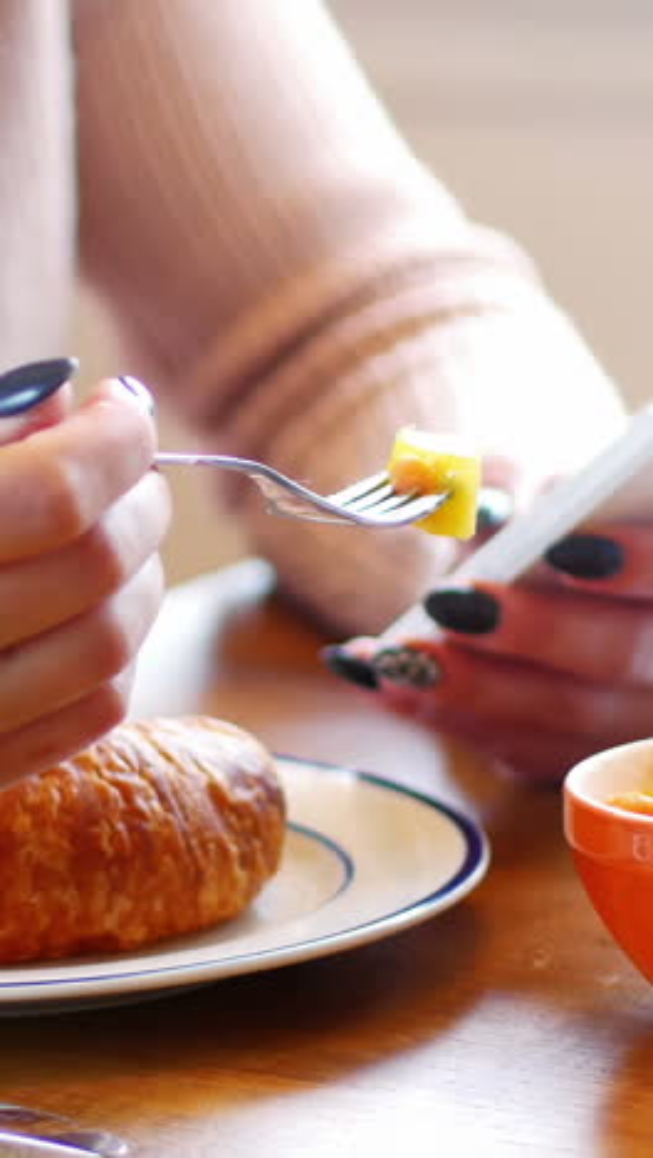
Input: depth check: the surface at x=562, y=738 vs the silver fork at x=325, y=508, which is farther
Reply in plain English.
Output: Of the two, the surface at x=562, y=738 and the silver fork at x=325, y=508, the farther is the surface at x=562, y=738.
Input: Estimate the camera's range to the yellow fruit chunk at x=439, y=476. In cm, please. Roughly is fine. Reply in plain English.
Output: Measured from the camera, the yellow fruit chunk at x=439, y=476 is 88 cm away.
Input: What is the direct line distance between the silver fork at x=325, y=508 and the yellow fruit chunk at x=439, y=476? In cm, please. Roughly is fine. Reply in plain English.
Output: The Euclidean distance from the silver fork at x=325, y=508 to the yellow fruit chunk at x=439, y=476 measures 10 cm.
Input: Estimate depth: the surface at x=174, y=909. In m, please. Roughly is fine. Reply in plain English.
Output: The surface at x=174, y=909 appears at a camera distance of 0.89 m.
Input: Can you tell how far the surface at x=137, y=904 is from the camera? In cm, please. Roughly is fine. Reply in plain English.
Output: The range from the camera to the surface at x=137, y=904 is 88 cm.
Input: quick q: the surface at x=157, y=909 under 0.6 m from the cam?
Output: No
